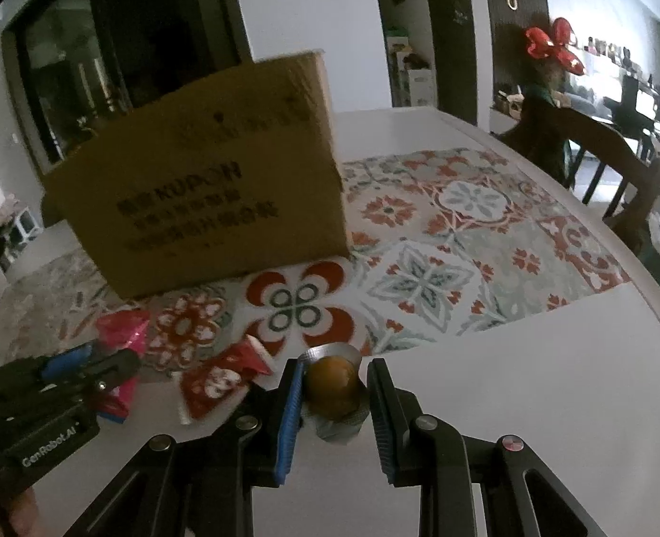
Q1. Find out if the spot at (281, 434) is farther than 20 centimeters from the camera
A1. nope

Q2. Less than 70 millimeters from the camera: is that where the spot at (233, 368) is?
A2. nope

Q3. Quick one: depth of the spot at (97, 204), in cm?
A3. approx. 16.9 centimeters

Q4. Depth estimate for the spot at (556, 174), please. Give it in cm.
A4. approx. 46.0 centimeters

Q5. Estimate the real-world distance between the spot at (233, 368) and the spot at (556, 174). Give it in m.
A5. approx. 0.665 meters

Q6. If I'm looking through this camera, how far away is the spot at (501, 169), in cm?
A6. approx. 31.0 centimeters

